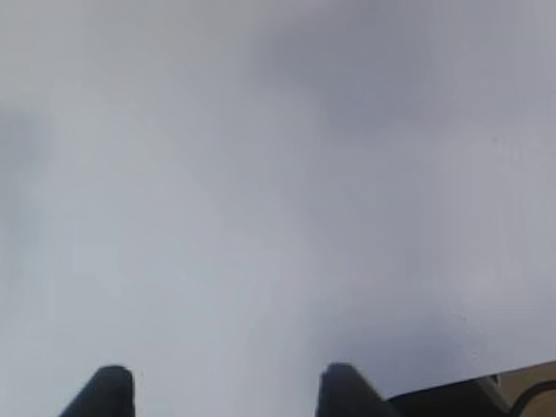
Of point <496, 38> and point <10, 89>, which is a longer way from the camera?
point <496, 38>

Of point <437, 283> and point <23, 230>, which is a longer way from the camera?
point <437, 283>

Of point <2, 117> and point <380, 170>, which is a longer way from the camera?
point <380, 170>

Estimate depth: point <144, 158>. I need it in meters.
0.268 m

Measure point <23, 230> to point <10, 89>, straight line. I need it in meters.
0.052 m

Point <380, 170> and point <144, 158>: distance in meters?
0.097 m

